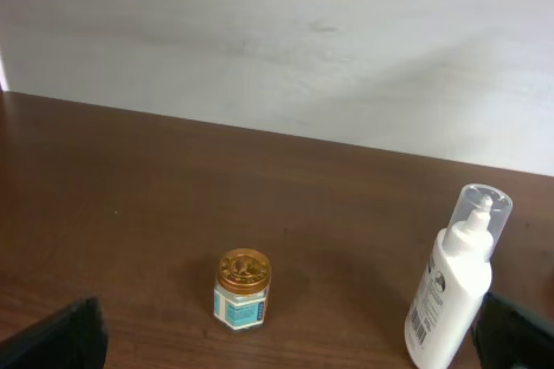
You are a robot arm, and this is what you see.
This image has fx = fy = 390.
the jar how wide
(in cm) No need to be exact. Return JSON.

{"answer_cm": 4}

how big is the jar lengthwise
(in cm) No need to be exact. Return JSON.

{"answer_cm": 6}

